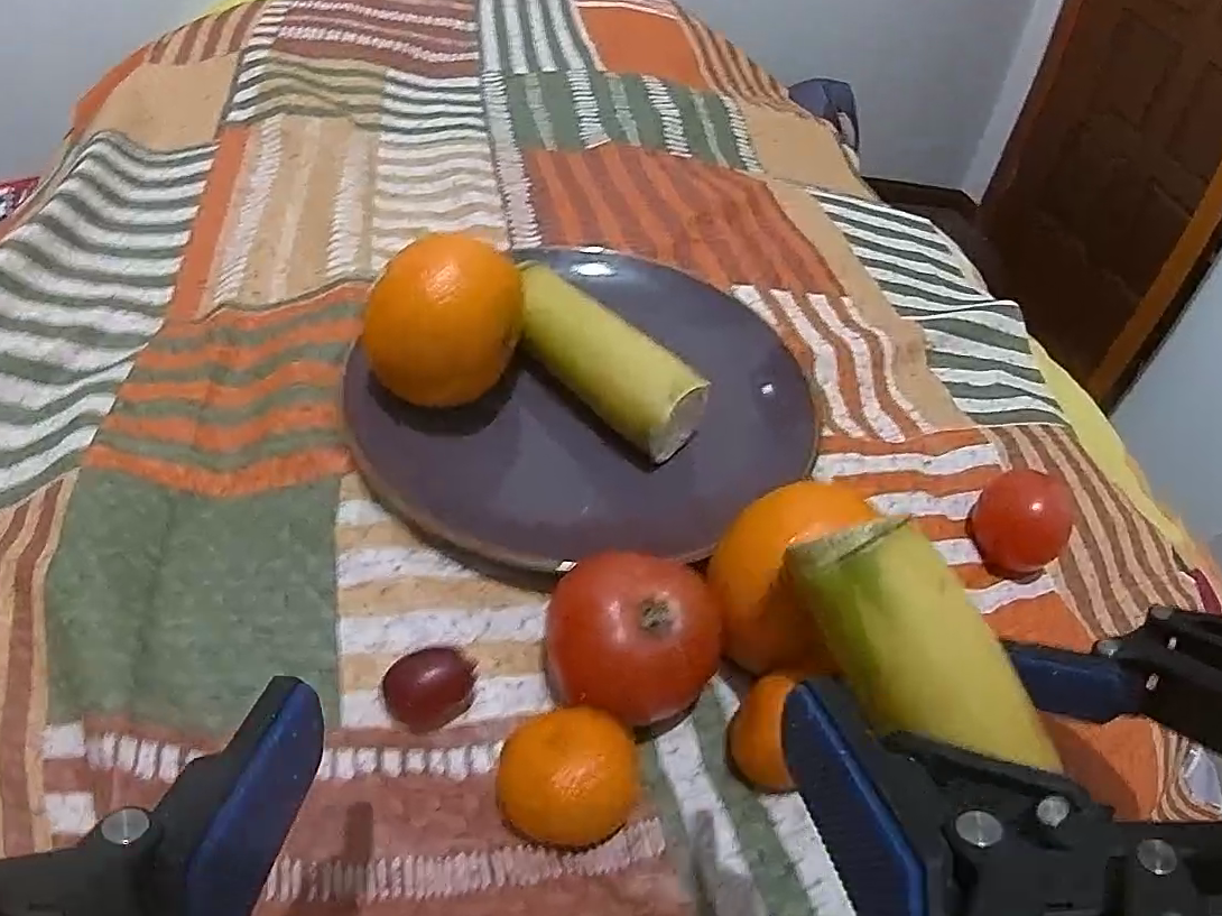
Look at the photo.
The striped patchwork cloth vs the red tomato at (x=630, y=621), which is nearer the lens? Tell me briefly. The red tomato.
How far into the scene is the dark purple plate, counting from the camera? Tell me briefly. Close to 0.254 m.
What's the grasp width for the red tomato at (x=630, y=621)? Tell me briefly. Something like 0.047 m.
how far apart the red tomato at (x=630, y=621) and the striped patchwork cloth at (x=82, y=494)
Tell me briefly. My estimate is 0.199 m.
